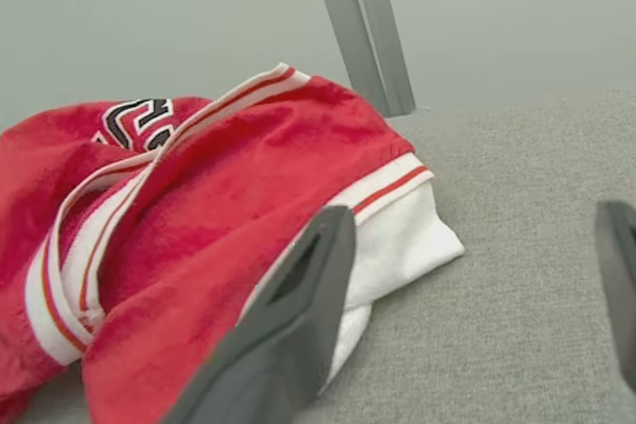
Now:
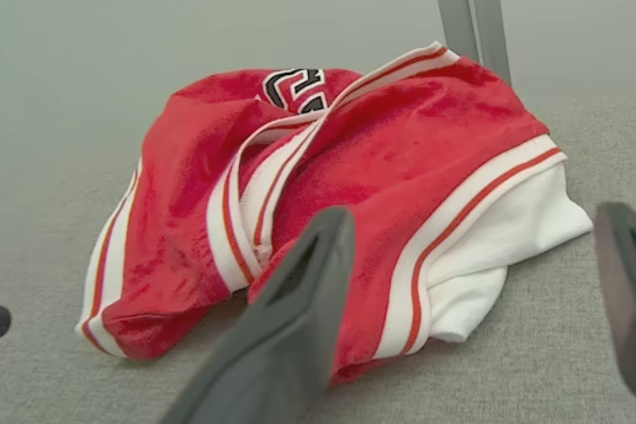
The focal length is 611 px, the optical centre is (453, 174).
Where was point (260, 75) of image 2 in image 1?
[100, 109]
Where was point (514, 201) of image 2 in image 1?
[372, 231]
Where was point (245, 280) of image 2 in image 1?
[77, 351]
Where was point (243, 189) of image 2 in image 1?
[66, 249]
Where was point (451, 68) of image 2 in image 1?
[302, 90]
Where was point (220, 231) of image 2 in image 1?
[39, 301]
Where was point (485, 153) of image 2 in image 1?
[340, 181]
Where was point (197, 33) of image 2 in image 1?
[73, 58]
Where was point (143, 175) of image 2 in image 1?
out of view
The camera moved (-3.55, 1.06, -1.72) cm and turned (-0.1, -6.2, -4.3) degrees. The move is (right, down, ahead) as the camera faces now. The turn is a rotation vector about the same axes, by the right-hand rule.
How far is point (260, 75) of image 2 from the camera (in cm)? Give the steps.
Match in image 1: (100, 109)
Lens distortion: small
Corrected for the turn = (100, 109) rotated by (0.1, 6.2, 4.3) degrees = (189, 89)
Shift in x = 189 - 260 = -71 px
Pixels from centre = 189 - 453 = -264 px
Depth = (focal length · move right - pixels from centre · move ahead) / shift = (611 · (-3.55) - (-264) · (-1.72)) / (-71) = (-2169.05 - 454.08) / (-71) = -2623.13 / (-71) = 36.9 cm
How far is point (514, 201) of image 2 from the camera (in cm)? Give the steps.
Match in image 1: (372, 231)
Lens distortion: small
Corrected for the turn = (372, 231) rotated by (0.1, 6.2, 4.3) degrees = (435, 226)
Shift in x = 435 - 514 = -79 px
Pixels from centre = 435 - 453 = -18 px
Depth = (focal length · move right - pixels from centre · move ahead) / shift = (611 · (-3.55) - (-18) · (-1.72)) / (-79) = (-2169.05 - 30.96) / (-79) = -2200.01 / (-79) = 27.8 cm
